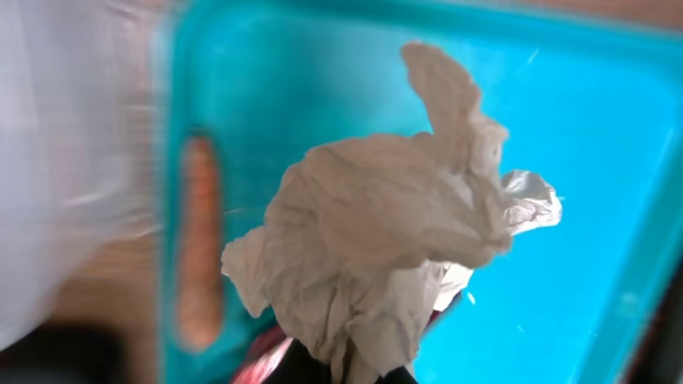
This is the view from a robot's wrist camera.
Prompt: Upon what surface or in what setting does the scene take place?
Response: A bright blue tray

Prompt: From where this photo was taken, how far away is point 43,133 (meters)?
Response: 0.180

Prompt: Distance of the crumpled napkin near 385,213 from the lens (meters)?
Response: 0.074

Prompt: Can you tell how far point 524,249 is from the camera (meters)?
Response: 0.215

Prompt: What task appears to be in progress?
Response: The gripper appears to be picking up or moving a crumpled piece of paper or tissue over the tray.

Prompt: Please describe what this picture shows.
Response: A crumpled, whitish piece of paper or tissue is held at the gripper above a bright blue tray, with a blurry, elongated orange-brown object at the tray's left side.

